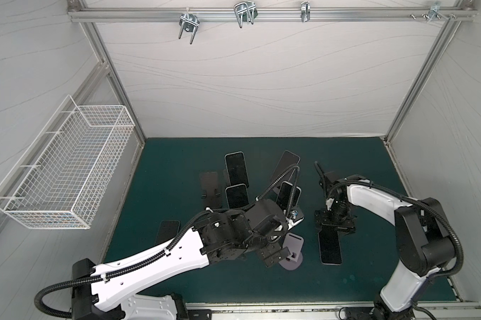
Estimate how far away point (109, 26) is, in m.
0.876
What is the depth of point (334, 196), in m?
0.727
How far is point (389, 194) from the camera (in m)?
0.593
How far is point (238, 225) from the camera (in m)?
0.516
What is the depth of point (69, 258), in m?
0.770
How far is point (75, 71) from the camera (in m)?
0.819
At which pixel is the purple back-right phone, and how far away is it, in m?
(289, 162), 1.003 m
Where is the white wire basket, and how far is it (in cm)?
(62, 181), 69.4 cm
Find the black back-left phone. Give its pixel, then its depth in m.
(235, 162), 0.959 m
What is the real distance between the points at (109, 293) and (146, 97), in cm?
86.8
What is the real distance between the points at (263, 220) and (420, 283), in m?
0.372
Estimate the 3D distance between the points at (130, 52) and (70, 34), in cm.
18.7
